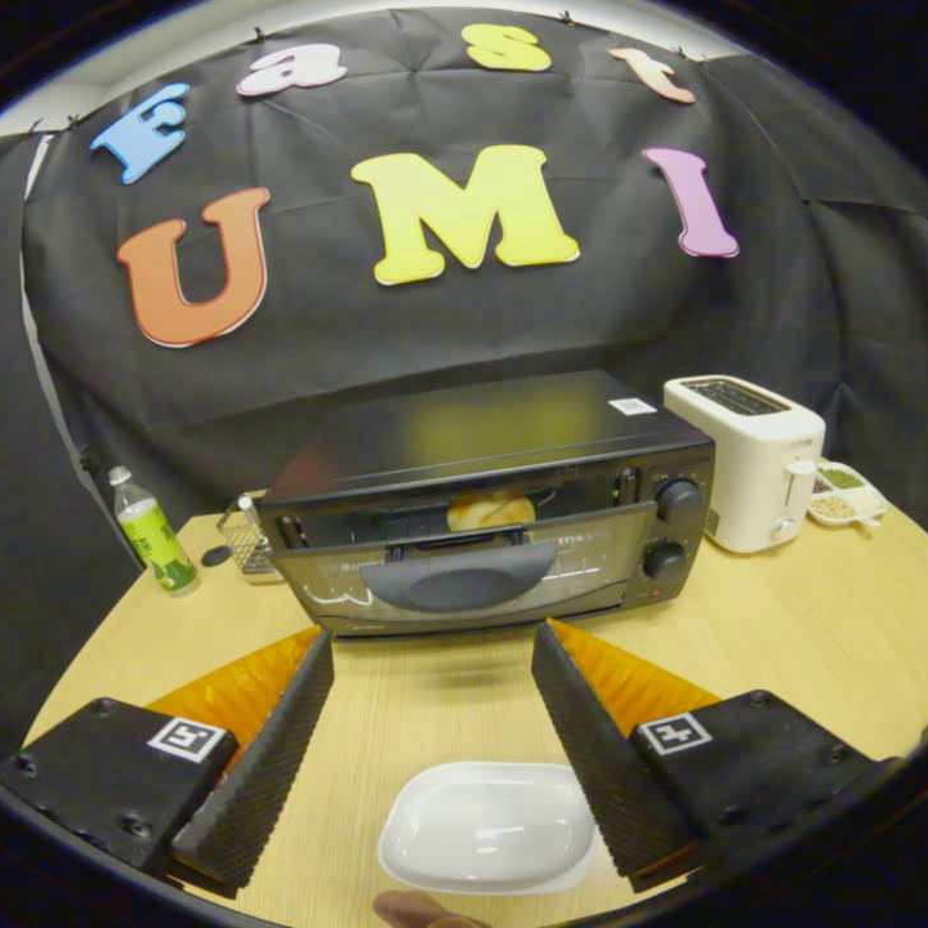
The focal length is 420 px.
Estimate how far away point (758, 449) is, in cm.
28.7
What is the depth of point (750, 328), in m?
0.60
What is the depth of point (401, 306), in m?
0.60
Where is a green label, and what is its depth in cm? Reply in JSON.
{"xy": [147, 530], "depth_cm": 42.6}
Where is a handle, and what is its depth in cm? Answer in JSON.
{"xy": [463, 581], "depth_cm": 22.6}
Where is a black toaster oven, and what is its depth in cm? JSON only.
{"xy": [549, 449], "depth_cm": 26.3}
